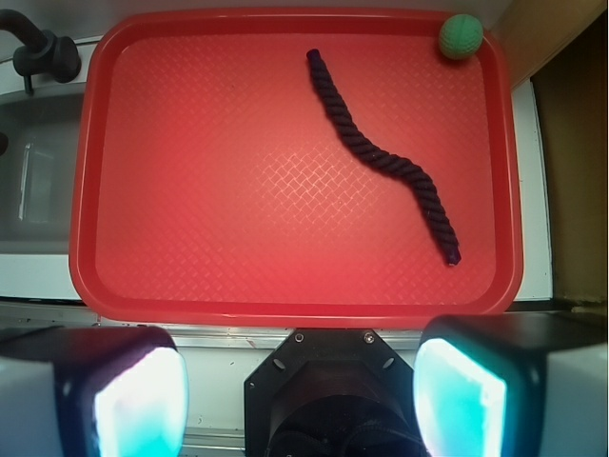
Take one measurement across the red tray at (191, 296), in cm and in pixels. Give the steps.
Physical size ≈ 41.4 cm
Edge pixels: (77, 166), (516, 170)
Size in the image = √((516 − 77)² + (170 − 166)²) = 439 px
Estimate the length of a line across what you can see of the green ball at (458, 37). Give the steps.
Physical size ≈ 4.0 cm
Edge pixels: (439, 37), (482, 37)
Size in the image = 482 − 439 = 43 px
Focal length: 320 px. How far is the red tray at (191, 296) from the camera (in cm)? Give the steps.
Distance from the camera = focal length × physical size / size in the image = 320 × 41.4 / 439 = 30.2 cm
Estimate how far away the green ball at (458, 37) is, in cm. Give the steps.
Distance from the camera = focal length × physical size / size in the image = 320 × 4.0 / 43 = 29.8 cm
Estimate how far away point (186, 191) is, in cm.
29.8
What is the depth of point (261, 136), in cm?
30.1
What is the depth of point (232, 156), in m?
0.300
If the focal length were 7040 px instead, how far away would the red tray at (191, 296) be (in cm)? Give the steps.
Distance from the camera = focal length × physical size / size in the image = 7040 × 41.4 / 439 = 663.9 cm
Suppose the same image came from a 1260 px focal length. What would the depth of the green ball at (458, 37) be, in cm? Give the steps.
Distance from the camera = focal length × physical size / size in the image = 1260 × 4.0 / 43 = 117.2 cm
